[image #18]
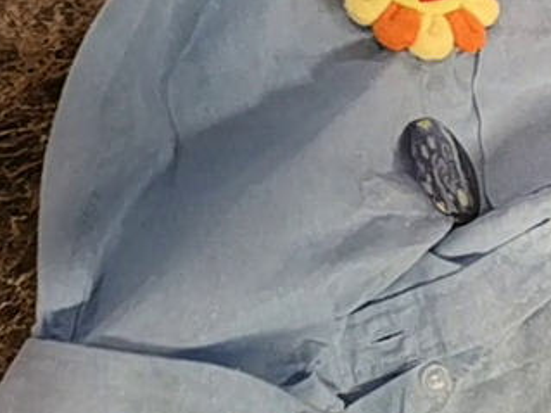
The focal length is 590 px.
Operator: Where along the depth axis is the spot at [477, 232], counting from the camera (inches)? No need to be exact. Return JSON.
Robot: {"answer_in": 8}
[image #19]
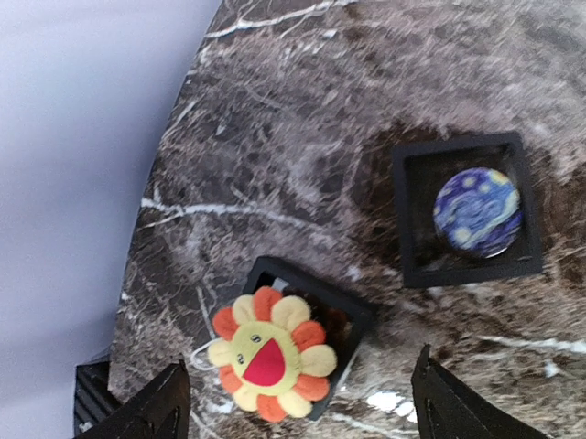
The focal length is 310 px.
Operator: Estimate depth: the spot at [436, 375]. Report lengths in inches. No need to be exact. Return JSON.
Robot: {"answer_in": 3}
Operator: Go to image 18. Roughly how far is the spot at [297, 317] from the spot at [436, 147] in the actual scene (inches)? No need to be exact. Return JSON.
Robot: {"answer_in": 3}
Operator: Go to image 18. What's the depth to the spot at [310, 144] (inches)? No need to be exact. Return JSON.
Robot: {"answer_in": 8}
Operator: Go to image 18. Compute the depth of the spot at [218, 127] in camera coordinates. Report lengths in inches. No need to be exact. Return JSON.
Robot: {"answer_in": 8}
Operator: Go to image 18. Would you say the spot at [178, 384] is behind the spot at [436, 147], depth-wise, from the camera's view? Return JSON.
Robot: {"answer": false}
